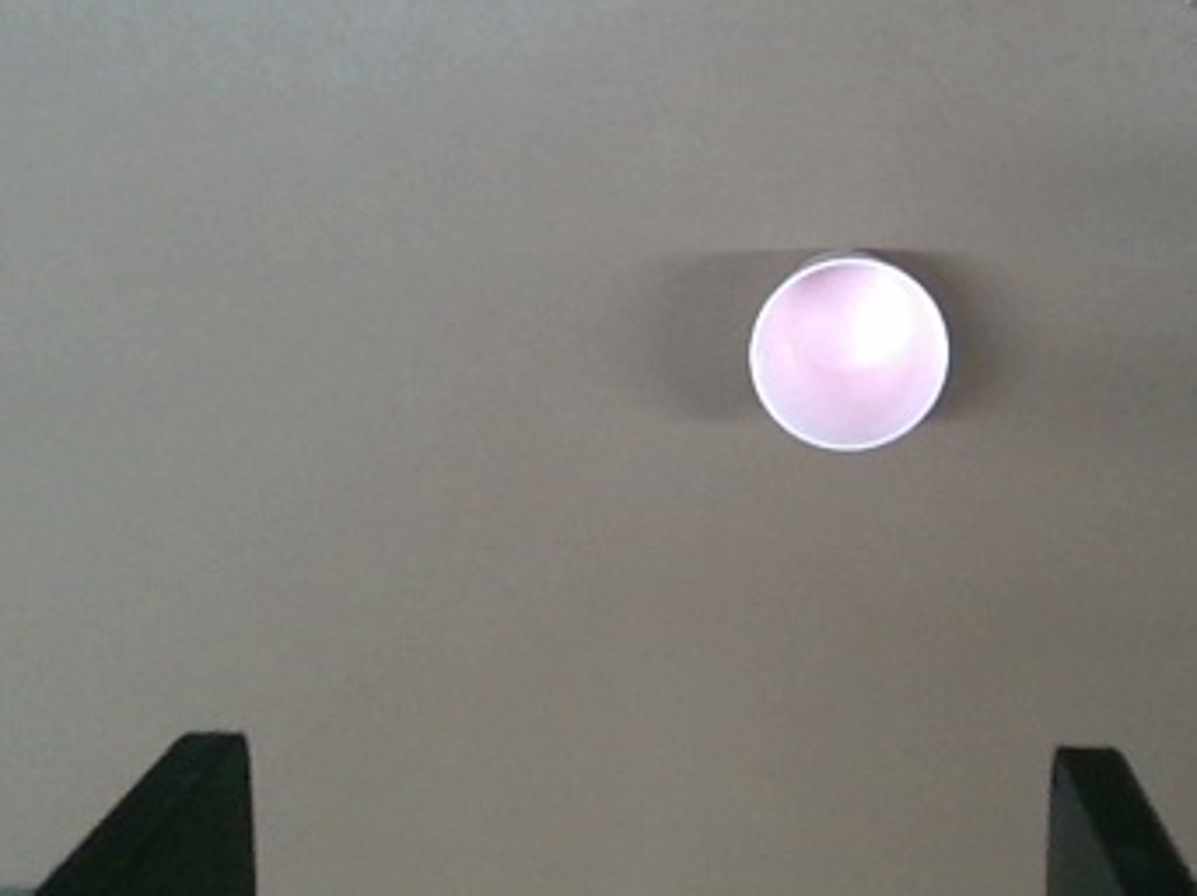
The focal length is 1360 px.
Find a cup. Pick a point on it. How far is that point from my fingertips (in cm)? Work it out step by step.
Where the fingertips would meet: pixel (653, 822), depth ≈ 16.4 cm
Cup: pixel (848, 355), depth ≈ 60.0 cm
Ahead = object depth - fingertip depth = 60.0 - 16.4 = 43.6 cm
Right of the fingertips ≈ 5.9 cm
Down from the fingertips ≈ -4.2 cm
Straight-line distance = sqrt(ahead^2 + right^2 + down^2) = sqrt(43.6^2 + 5.9^2 + (-4.2)^2) = 44.2 cm
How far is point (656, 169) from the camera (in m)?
0.600
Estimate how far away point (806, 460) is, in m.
0.625
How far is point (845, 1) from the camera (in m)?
0.581
